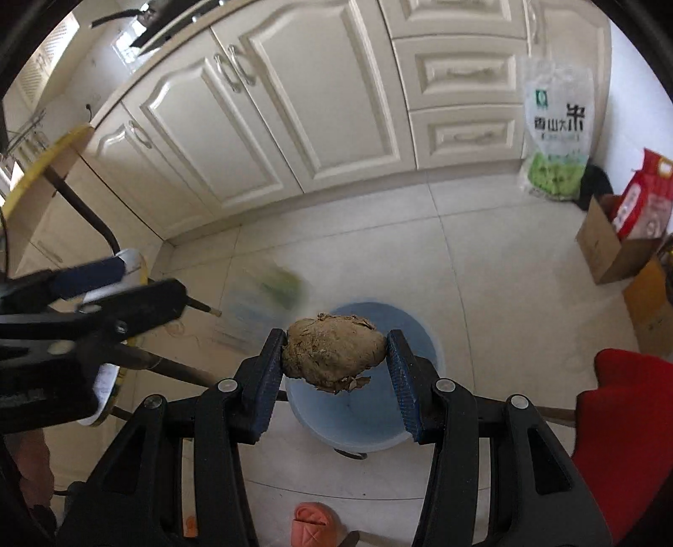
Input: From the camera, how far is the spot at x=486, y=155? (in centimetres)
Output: 74.1 centimetres
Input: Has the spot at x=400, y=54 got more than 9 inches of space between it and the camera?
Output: Yes
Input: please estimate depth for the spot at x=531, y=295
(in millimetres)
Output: 584 millimetres
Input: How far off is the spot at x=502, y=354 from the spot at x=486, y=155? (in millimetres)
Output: 666 millimetres
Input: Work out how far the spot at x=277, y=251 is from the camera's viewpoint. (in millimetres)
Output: 954 millimetres
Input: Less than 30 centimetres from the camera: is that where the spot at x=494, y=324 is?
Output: No
